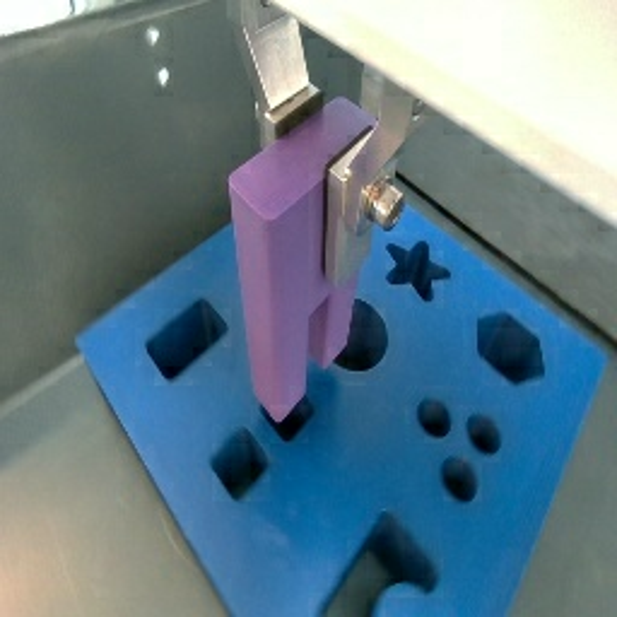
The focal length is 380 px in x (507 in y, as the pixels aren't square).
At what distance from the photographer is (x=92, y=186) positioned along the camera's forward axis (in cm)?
24.4

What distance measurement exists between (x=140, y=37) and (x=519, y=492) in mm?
293

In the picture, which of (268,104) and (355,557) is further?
(355,557)

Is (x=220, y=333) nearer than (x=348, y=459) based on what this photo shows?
No

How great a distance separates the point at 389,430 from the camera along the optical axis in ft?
0.650

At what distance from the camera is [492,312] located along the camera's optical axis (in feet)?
0.800

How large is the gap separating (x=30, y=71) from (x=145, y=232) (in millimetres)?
97

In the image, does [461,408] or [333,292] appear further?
[461,408]

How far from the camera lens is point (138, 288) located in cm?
28.7

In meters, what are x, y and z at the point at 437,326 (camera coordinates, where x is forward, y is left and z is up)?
(0.235, -0.085, -0.009)

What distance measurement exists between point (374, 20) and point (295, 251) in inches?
2.52

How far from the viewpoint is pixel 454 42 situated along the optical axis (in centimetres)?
6.6

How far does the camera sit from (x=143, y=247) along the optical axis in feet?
0.916

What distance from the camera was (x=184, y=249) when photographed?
30.3cm

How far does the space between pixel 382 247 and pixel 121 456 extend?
20.2 cm

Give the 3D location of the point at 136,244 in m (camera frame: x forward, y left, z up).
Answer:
(0.275, 0.121, 0.035)

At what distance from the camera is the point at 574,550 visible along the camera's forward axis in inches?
8.69

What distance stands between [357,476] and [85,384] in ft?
0.633

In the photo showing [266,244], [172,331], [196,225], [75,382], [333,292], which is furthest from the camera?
[196,225]

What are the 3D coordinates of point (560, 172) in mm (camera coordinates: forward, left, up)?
(62, -43, 17)

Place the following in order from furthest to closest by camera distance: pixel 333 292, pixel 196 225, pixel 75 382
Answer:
1. pixel 196 225
2. pixel 75 382
3. pixel 333 292

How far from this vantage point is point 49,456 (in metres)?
0.231

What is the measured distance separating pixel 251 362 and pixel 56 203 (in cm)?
16.1
